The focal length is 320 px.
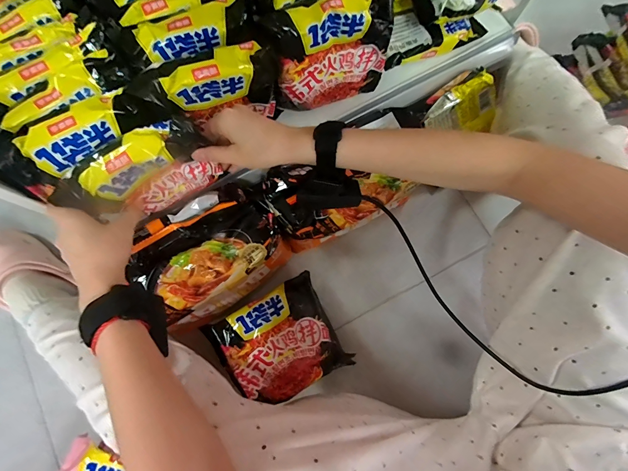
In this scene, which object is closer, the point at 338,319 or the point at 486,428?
the point at 486,428

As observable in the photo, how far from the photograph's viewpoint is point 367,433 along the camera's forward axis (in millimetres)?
346

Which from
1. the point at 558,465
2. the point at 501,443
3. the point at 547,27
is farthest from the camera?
the point at 547,27

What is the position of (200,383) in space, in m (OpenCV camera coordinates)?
(-0.118, 0.155, 0.331)

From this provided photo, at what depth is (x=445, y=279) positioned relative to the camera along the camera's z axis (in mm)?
552

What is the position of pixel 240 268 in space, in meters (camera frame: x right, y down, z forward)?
(-0.102, 0.046, 0.440)

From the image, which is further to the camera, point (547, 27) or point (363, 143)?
point (547, 27)

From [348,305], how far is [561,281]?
309mm

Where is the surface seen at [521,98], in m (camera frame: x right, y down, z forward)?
(0.287, -0.189, 0.438)

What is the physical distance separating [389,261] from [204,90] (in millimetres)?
390

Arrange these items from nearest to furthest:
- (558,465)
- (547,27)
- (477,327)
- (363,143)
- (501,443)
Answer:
1. (363,143)
2. (558,465)
3. (501,443)
4. (477,327)
5. (547,27)

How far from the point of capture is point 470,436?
1.286 feet

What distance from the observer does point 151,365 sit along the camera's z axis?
25.3 cm

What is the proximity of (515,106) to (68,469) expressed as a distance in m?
0.762

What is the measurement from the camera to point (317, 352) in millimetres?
455

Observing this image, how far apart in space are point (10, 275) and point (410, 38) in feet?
2.285

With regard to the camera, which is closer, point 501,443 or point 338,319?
point 501,443

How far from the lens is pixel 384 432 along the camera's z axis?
364 millimetres

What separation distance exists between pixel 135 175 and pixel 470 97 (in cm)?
50.2

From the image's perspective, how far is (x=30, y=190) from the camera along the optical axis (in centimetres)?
33.5

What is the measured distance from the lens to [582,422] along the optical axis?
0.355m

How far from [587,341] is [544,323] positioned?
0.124 feet

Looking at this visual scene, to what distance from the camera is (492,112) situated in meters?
0.548
